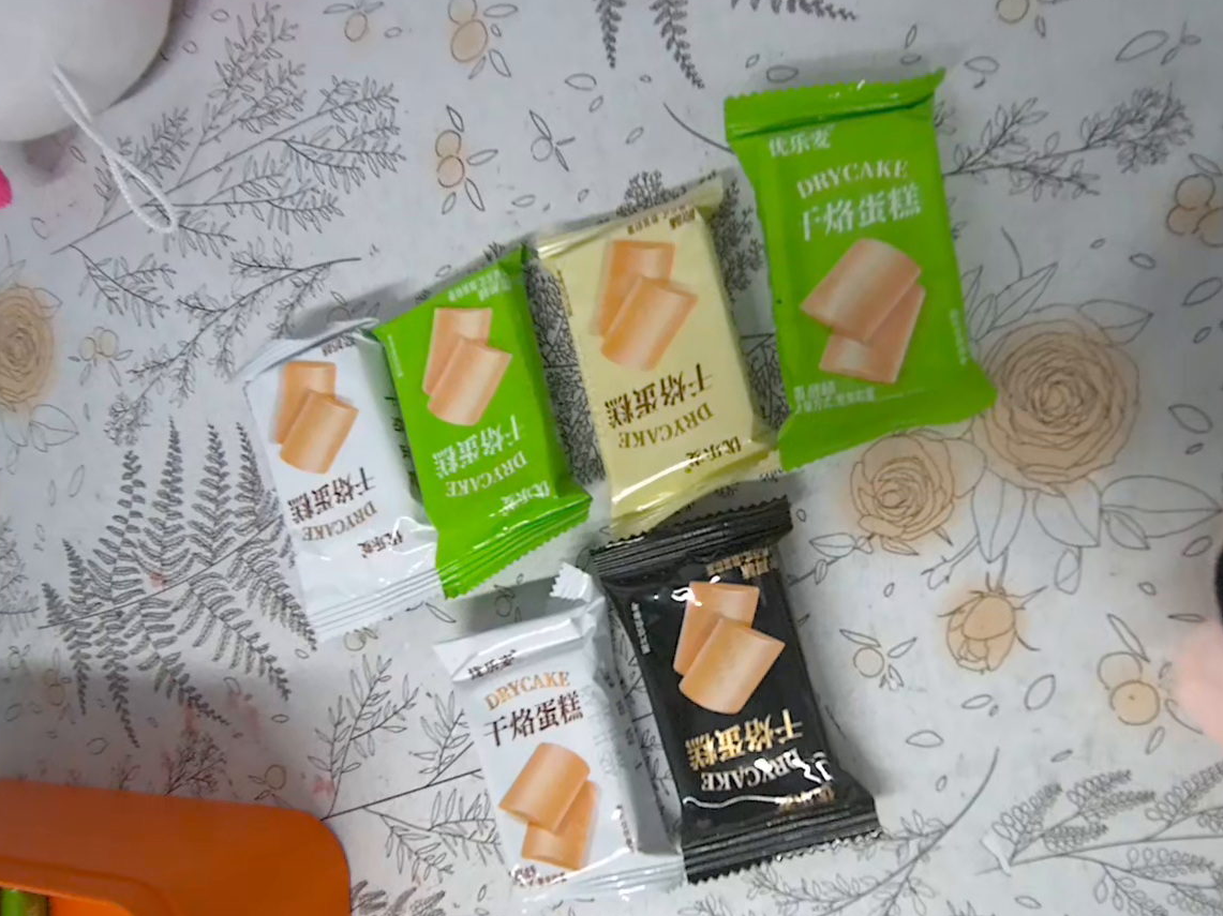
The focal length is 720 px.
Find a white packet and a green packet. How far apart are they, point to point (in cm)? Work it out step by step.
White packet: at (573, 802), depth ≈ 19.9 cm
Green packet: at (838, 155), depth ≈ 17.4 cm
Gap across the image ≈ 16.8 cm
Depth gap = 19.9 - 17.4 = 2.5 cm
Straight-line distance = sqrt(gap across the image^2 + depth gap^2) = sqrt(16.8^2 + 2.5^2) = 17.0 cm
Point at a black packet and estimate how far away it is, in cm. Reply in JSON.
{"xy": [766, 798], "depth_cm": 18.4}
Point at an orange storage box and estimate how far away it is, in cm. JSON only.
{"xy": [195, 883], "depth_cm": 19.7}
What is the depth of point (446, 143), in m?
0.222
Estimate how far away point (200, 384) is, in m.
0.250
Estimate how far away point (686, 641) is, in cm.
18.6
